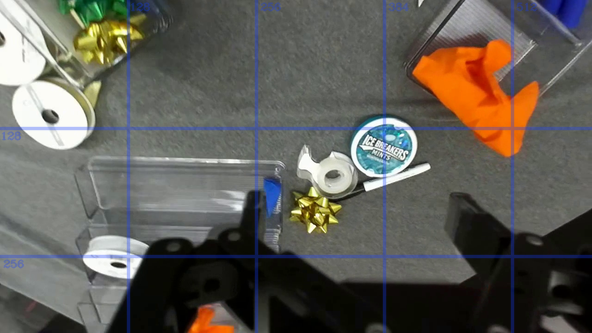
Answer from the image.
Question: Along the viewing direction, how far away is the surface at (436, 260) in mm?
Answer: Roughly 523 mm

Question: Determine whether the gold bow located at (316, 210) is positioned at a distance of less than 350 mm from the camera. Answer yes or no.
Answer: No

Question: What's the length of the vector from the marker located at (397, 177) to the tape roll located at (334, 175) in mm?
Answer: Roughly 81 mm

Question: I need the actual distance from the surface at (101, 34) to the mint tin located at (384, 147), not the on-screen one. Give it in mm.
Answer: Roughly 309 mm

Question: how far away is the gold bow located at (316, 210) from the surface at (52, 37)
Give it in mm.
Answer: Roughly 342 mm

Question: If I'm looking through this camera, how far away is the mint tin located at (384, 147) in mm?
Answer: Roughly 409 mm

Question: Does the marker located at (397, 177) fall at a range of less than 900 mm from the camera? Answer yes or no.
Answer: Yes

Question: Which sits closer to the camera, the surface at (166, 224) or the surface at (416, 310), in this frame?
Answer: The surface at (416, 310)

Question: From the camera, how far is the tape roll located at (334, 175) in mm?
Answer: Roughly 443 mm

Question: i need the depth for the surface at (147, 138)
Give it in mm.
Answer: Roughly 423 mm

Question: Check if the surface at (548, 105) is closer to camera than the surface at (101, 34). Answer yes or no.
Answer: No

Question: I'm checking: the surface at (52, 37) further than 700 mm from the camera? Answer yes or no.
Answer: No

